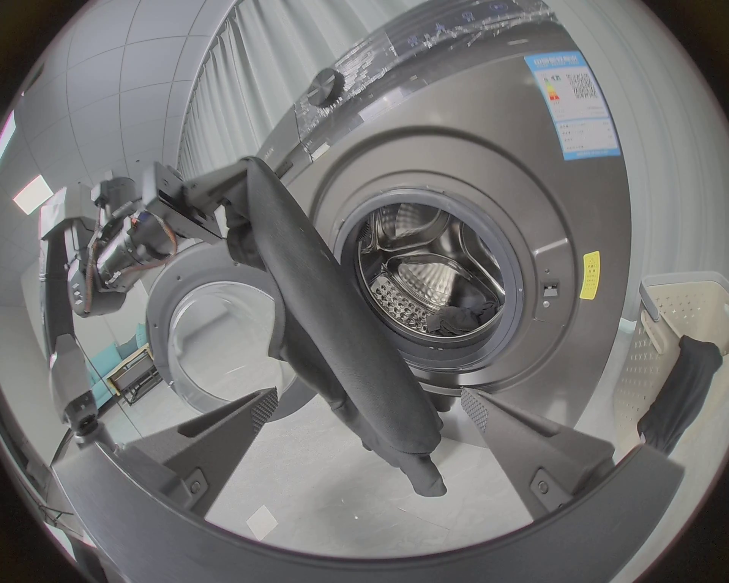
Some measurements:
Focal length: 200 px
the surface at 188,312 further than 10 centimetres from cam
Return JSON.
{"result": true}
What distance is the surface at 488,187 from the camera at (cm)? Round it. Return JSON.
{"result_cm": 17}
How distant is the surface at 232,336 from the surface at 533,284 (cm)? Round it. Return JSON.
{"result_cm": 54}
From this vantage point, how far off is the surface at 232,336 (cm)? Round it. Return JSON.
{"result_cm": 38}
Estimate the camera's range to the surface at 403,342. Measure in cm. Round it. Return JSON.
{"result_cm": 42}
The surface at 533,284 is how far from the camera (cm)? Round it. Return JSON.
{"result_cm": 19}
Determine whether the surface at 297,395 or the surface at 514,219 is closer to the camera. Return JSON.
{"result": "surface at 514,219"}
